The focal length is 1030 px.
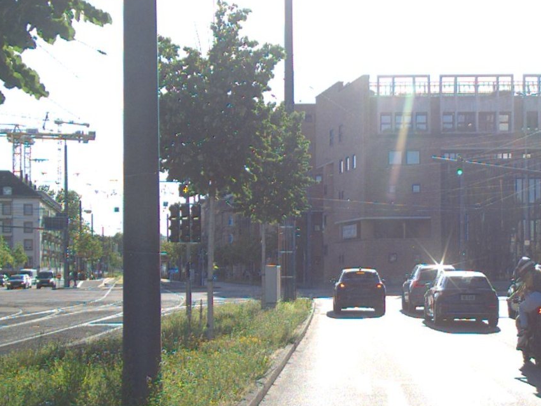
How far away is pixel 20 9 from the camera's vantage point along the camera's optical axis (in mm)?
6516

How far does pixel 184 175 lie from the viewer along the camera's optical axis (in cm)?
1755

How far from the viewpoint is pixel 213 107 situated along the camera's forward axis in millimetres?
17108

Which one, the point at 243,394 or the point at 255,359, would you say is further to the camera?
the point at 255,359

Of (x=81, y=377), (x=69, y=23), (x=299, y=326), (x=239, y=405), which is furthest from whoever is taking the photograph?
(x=299, y=326)

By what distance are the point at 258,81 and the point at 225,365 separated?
5.67 metres

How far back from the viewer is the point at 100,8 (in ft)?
23.3

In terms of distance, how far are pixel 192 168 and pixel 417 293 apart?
1851 centimetres

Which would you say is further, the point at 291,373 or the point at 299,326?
the point at 299,326

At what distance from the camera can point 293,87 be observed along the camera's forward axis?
39985mm

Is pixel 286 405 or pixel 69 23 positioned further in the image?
pixel 286 405

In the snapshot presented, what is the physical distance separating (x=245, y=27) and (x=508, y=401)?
8385mm

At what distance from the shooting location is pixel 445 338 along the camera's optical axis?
22.0 meters

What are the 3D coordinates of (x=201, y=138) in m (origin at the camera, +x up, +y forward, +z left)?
(1.02, 17.52, 1.13)

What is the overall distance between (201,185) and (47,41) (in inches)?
428

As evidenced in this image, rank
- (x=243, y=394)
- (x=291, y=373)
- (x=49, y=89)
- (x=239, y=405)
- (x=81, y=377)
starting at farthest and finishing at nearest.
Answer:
1. (x=291, y=373)
2. (x=81, y=377)
3. (x=243, y=394)
4. (x=239, y=405)
5. (x=49, y=89)

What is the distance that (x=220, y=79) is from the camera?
1751 centimetres

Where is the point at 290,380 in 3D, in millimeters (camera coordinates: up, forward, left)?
(-2274, 13741, -264)

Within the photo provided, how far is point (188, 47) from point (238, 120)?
66.4 inches

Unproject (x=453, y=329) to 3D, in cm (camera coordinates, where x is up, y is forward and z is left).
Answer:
(-303, 2549, -461)

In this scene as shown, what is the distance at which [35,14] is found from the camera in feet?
21.4

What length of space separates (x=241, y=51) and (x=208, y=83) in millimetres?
1030

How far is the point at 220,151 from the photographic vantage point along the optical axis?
17.7 meters
